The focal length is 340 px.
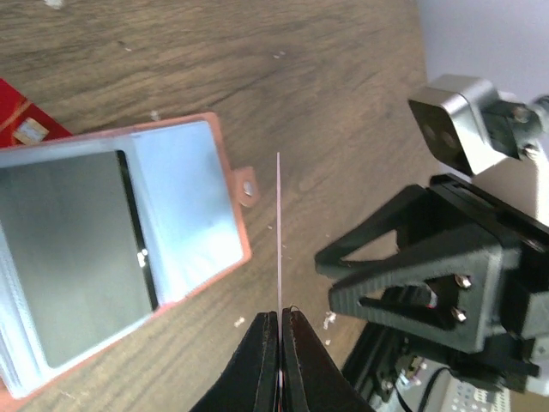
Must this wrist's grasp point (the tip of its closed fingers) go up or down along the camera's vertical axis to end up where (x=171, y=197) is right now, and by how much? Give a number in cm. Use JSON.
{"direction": "up", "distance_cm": 4.1}

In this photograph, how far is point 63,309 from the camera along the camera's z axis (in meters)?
0.141

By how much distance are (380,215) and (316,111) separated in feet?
0.465

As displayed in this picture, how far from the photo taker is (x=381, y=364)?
41.0cm

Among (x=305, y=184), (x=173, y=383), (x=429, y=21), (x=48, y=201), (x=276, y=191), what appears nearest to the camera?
(x=48, y=201)

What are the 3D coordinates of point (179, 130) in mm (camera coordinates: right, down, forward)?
(-57, -46, 195)

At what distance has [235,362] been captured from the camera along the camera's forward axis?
0.064 metres

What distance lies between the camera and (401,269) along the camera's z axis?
0.526 feet

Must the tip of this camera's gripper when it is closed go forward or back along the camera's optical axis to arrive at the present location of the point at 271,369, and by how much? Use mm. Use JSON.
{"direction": "back", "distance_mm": 30}

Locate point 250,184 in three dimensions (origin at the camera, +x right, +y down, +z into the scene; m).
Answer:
(-0.021, -0.018, 0.248)

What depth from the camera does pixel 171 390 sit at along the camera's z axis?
0.205 metres

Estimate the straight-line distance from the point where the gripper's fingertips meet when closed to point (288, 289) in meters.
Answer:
0.195

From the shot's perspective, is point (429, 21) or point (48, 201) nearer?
point (48, 201)

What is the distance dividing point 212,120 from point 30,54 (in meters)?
0.099

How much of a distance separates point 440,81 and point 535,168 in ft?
0.196

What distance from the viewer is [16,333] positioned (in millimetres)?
130

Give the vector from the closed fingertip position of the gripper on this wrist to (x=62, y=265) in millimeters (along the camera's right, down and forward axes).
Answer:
(-91, -11, 45)

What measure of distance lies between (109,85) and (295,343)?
16.2 cm

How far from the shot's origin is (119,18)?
0.565 feet

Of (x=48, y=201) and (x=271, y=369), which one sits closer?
(x=271, y=369)

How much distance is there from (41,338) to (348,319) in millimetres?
298

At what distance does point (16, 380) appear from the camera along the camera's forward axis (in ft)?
0.435

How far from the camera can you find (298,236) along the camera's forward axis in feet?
0.962

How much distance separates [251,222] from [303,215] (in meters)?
0.063

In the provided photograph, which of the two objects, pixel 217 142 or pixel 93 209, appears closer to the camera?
pixel 93 209

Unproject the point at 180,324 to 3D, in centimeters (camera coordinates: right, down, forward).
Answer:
(-6.1, 7.1, 20.8)

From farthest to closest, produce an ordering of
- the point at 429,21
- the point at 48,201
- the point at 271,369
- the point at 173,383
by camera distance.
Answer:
the point at 429,21
the point at 173,383
the point at 48,201
the point at 271,369
